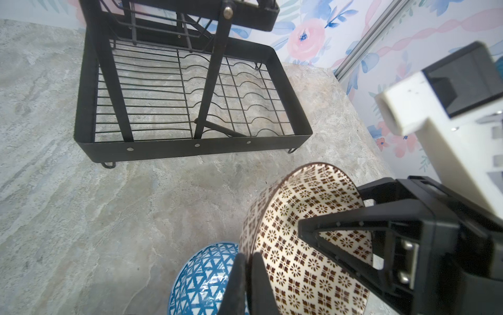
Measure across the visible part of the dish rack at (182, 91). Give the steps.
Actual span ≈ 41.2 cm
Edges: (79, 84), (290, 84)
Span in the image = 290 − 79 = 211 px
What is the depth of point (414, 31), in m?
0.531
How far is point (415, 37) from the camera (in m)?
0.531
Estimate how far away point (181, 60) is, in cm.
42.1
